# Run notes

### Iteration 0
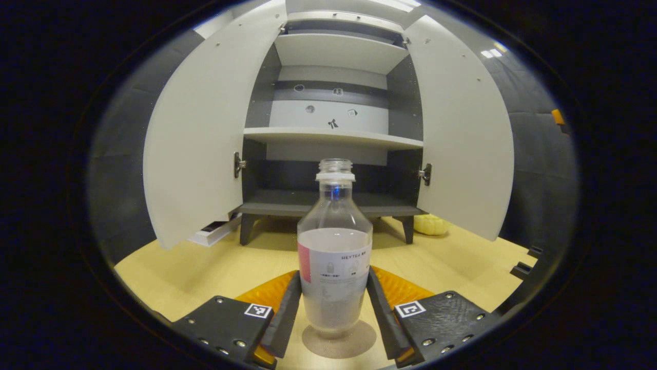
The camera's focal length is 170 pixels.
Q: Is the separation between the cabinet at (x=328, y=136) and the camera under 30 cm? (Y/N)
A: N.

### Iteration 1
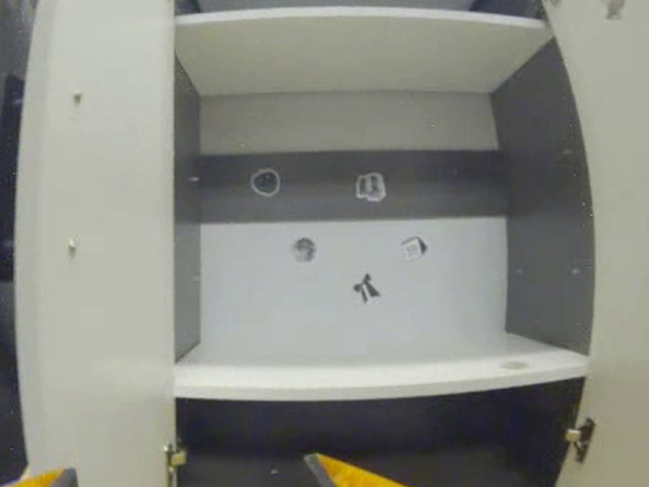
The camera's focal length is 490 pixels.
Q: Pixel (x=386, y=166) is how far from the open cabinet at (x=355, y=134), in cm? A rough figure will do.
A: ~8 cm.
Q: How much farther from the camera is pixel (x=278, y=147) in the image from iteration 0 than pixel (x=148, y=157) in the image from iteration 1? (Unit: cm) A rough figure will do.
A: 17 cm.
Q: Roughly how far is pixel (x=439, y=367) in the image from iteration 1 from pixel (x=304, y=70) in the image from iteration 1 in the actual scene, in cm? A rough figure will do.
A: ~51 cm.

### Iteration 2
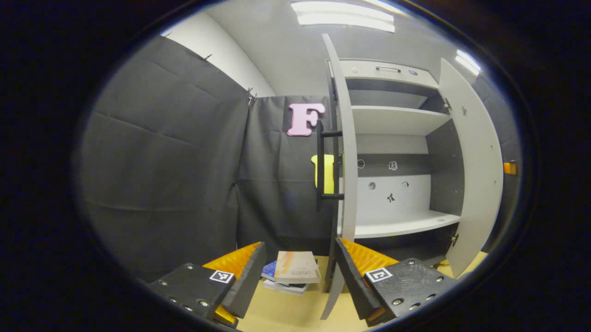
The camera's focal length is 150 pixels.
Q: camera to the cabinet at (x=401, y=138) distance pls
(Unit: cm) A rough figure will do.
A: ~62 cm.
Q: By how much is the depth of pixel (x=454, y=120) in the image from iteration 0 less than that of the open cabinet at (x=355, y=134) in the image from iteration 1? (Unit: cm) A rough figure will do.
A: 52 cm.
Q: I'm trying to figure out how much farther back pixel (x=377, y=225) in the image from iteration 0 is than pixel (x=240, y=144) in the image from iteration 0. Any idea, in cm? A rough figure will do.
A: ~25 cm.
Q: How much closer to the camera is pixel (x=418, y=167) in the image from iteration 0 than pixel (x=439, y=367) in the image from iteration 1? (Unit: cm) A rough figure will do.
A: 16 cm.
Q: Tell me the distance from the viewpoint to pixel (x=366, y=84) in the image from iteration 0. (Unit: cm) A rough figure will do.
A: ~61 cm.
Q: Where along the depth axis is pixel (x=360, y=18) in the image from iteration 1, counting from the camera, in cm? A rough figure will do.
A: ~52 cm.
